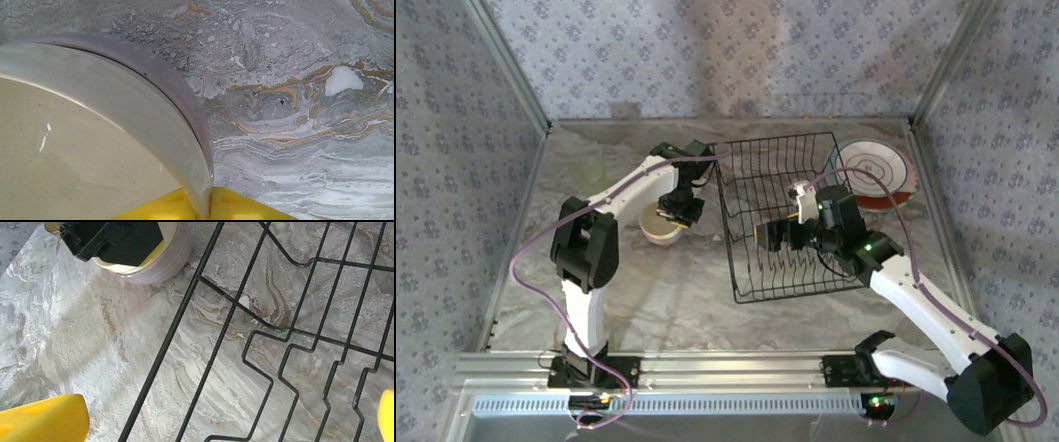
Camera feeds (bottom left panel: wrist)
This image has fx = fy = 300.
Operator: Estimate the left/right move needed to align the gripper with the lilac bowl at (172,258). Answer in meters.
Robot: Left by 0.066 m
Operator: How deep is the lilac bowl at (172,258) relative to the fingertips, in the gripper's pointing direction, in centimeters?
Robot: 25.5 cm
